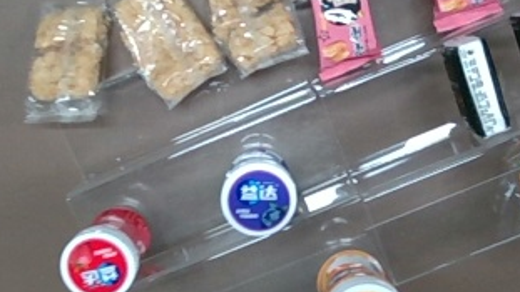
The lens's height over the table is 63 cm.
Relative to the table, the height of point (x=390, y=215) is 0 cm.
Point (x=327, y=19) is 6 cm above the table.
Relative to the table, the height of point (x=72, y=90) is 5 cm.
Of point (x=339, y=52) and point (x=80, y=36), point (x=339, y=52) is higher.
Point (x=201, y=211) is 0 cm above the table.
